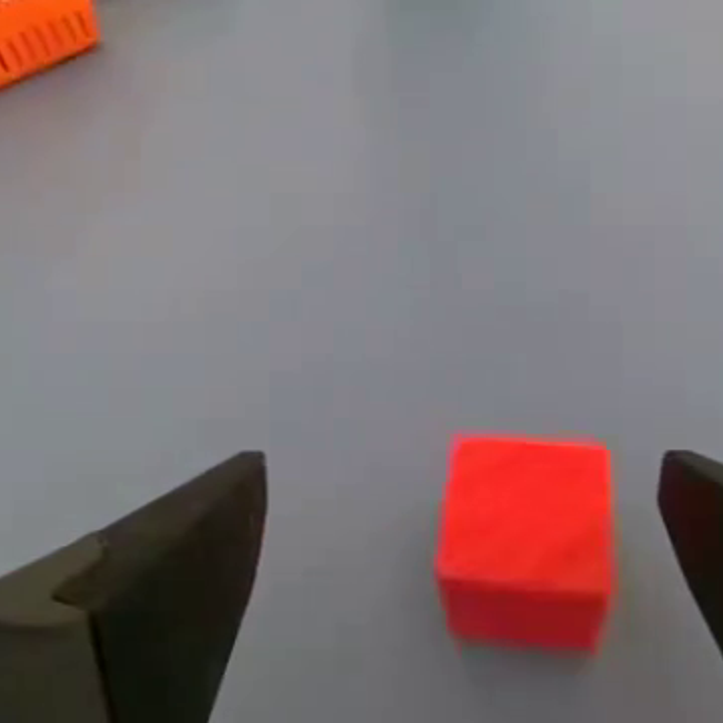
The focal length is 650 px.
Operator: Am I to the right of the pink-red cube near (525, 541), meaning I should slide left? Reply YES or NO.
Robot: NO
